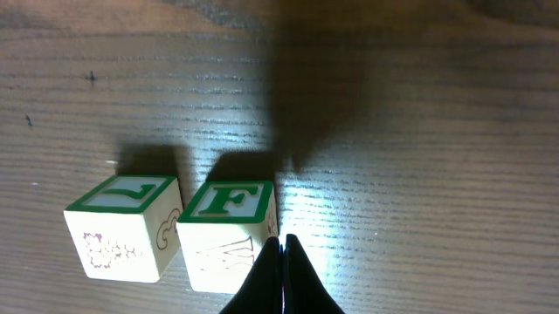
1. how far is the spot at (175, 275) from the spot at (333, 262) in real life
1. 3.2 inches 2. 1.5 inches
1
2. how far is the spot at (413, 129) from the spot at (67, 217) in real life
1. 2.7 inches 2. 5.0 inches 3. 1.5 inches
2
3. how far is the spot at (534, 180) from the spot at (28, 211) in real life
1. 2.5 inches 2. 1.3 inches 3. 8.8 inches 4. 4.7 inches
3
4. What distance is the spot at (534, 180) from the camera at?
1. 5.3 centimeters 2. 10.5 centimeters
2
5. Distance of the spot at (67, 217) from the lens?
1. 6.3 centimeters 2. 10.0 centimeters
2
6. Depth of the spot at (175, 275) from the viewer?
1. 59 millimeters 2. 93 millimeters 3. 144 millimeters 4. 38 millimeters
3
